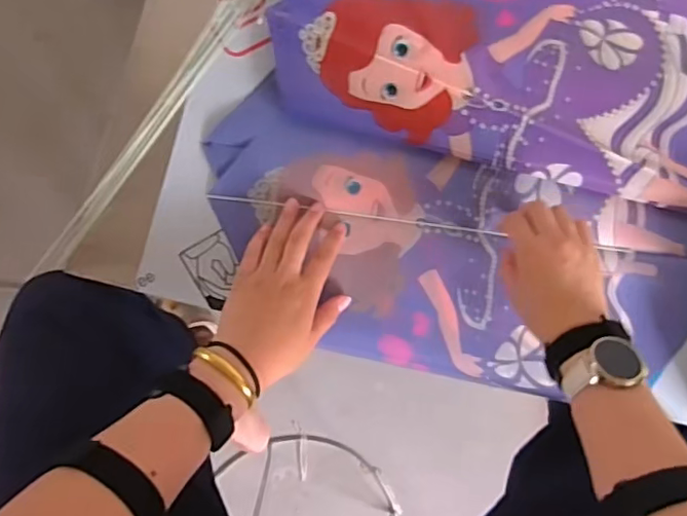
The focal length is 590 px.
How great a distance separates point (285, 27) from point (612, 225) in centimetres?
38.1

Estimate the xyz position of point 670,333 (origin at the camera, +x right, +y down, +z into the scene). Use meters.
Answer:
(0.341, 0.078, 0.588)

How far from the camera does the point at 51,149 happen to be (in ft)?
3.480

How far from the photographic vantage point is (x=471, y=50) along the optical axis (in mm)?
573

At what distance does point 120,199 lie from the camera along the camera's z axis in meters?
0.578

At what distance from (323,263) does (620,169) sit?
12.10 inches

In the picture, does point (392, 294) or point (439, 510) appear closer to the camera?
point (392, 294)

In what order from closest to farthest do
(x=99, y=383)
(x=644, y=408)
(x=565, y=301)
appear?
(x=644, y=408), (x=565, y=301), (x=99, y=383)

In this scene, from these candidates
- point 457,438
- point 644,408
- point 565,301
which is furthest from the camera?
point 457,438

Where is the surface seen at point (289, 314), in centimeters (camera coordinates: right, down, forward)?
(-4.4, 4.8, 51.5)

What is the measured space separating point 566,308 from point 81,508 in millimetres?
367

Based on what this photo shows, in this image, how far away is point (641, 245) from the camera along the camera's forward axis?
58.7 centimetres

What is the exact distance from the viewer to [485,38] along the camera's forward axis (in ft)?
1.902

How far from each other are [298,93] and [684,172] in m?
0.392

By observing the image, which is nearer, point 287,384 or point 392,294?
point 392,294

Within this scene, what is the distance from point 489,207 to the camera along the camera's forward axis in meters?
0.582

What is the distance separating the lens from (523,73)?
569 mm

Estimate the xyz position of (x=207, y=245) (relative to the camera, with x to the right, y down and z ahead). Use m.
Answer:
(-0.127, -0.013, 0.578)

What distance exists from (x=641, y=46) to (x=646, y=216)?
179 mm

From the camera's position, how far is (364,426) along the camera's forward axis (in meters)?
1.035

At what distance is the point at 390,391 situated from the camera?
3.330 feet

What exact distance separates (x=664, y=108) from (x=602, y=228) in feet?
0.458

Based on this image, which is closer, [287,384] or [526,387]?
[526,387]
